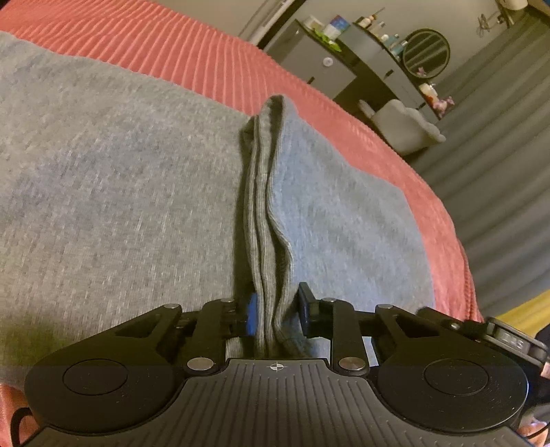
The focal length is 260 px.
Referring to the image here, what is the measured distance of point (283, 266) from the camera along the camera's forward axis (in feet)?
0.475

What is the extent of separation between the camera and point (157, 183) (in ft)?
0.497

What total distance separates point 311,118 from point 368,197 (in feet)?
0.579

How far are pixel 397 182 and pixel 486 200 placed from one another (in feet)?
4.067

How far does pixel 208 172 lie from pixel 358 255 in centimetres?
13.8

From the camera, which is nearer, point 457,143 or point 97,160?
point 97,160

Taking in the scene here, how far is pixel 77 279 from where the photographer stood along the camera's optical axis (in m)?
0.096

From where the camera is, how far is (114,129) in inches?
5.77

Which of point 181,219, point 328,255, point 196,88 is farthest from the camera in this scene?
point 196,88

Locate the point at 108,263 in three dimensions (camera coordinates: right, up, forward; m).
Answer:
(-0.081, -0.019, 0.110)

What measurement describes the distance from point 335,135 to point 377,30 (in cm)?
158.0

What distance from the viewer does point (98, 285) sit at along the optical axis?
0.102 meters

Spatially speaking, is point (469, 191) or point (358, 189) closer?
point (358, 189)

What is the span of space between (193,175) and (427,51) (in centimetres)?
217.3

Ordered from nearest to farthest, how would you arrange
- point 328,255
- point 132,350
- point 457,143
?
point 132,350 → point 328,255 → point 457,143

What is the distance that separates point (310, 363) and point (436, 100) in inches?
88.82

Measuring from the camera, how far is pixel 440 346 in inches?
2.32

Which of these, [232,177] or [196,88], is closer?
[232,177]

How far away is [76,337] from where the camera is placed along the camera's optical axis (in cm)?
8.4

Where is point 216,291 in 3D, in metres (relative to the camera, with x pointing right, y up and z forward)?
(-0.030, -0.036, 0.139)

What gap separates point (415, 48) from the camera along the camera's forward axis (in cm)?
136.9

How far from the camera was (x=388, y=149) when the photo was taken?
655 mm

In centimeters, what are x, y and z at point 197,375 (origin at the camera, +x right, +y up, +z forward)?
(-1.9, -3.9, 5.8)
